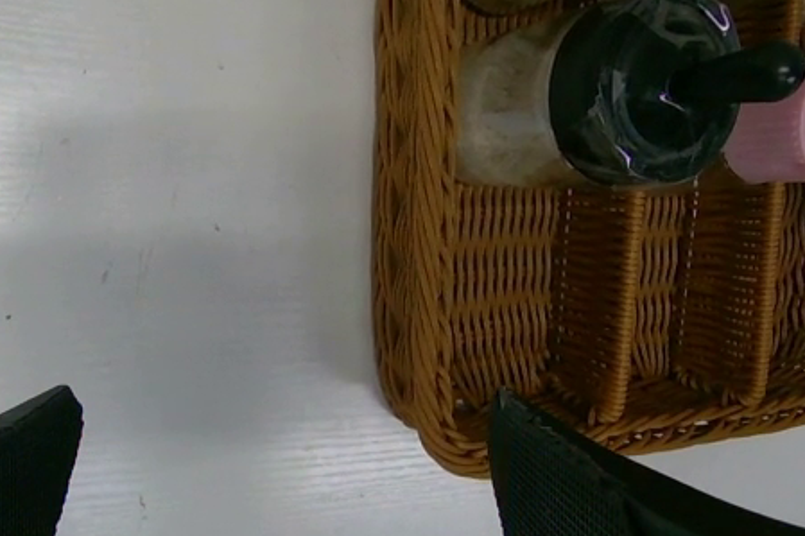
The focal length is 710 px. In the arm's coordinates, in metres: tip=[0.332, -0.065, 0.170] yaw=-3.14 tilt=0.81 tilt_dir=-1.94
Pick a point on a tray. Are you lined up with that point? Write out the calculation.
Tray: pixel (703, 312)
Going straight down, the gripper lands at: (157, 305)
Offset right in the image ≈ 0.280 m
Offset up in the image ≈ -0.010 m
Image right, in the arm's axes = (cos(yaw), sin(yaw)) = (cos(-3.14), sin(-3.14)) = (-1.000, -0.002)
Image up, in the arm's axes = (-sin(yaw), cos(yaw)) = (0.002, -1.000)
Move = offset right × image right + offset up × image up = 0.280 × (-1.000, -0.002) + (-0.010) × (0.002, -1.000) = (-0.280, 0.009) m
New position = tip + move = (0.332, -0.065) + (-0.280, 0.009) = (0.052, -0.056) m
Length of the move = √((-0.280)² + 0.009²) = 0.280 m
Lined up (within 0.02 m)? 0.280 ≥ 0.02, so no
